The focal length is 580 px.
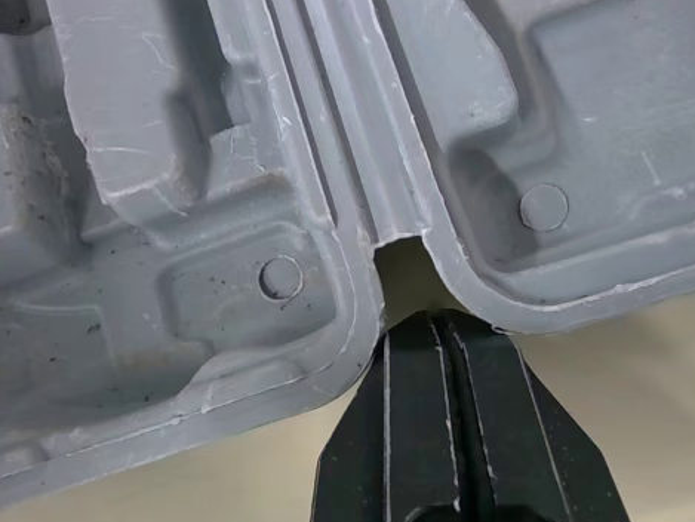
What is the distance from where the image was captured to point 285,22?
0.092 meters

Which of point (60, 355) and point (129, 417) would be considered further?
point (60, 355)

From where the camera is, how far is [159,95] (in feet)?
0.316

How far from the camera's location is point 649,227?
8.7cm

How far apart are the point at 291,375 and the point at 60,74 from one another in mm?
77

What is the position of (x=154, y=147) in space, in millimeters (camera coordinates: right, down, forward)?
(-31, -18, 95)

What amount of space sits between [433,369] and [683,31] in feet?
0.238

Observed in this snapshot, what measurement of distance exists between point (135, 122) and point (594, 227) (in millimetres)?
77

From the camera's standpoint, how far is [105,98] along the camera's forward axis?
99 millimetres

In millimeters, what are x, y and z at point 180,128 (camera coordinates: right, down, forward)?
(-27, -21, 97)

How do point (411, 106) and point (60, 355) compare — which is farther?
point (60, 355)

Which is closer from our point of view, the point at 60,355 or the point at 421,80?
the point at 421,80

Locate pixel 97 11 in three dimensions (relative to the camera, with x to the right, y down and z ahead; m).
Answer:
(-0.042, -0.042, 0.101)

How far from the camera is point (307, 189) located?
0.087 meters

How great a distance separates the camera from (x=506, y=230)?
3.77 inches

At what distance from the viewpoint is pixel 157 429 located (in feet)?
0.283

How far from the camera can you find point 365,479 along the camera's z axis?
0.197 ft

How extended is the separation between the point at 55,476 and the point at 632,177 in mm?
103

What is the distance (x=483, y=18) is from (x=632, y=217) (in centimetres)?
4.1

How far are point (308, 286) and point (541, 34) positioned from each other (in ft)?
0.196

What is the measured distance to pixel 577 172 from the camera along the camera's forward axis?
9.6 centimetres
